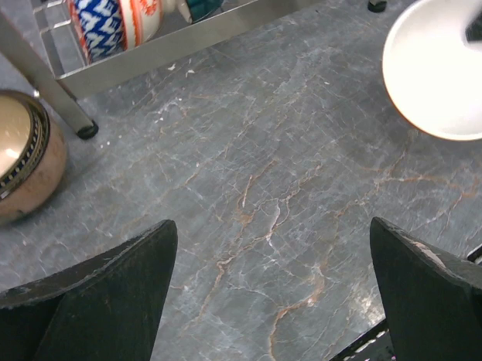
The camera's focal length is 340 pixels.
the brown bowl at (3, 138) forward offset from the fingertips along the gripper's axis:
0.13 m
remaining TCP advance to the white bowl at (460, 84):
0.17 m
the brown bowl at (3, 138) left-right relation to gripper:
Left
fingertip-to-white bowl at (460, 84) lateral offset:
Right: 0.16 m
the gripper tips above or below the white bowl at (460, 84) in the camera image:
Below
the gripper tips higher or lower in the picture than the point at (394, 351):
Higher
